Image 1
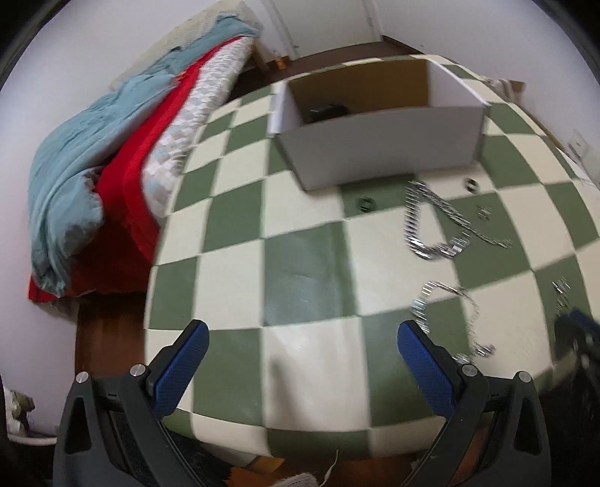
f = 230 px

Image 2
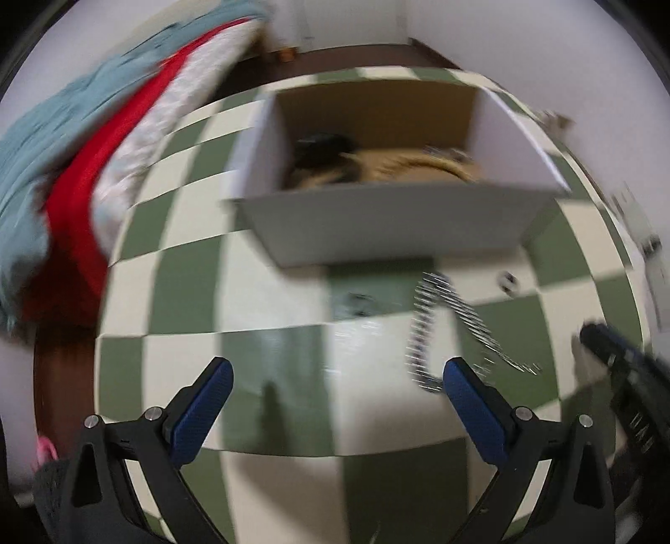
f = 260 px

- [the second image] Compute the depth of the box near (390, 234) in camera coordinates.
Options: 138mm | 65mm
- 138mm
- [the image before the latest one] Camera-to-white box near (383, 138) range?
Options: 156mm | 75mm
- 156mm
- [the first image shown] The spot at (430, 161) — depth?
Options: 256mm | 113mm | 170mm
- 170mm
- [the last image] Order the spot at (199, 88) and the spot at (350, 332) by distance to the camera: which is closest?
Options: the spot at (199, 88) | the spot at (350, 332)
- the spot at (350, 332)
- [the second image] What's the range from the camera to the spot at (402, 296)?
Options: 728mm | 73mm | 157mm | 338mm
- 157mm
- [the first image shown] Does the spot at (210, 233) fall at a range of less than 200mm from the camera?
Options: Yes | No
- No
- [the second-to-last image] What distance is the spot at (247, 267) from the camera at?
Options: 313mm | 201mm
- 201mm
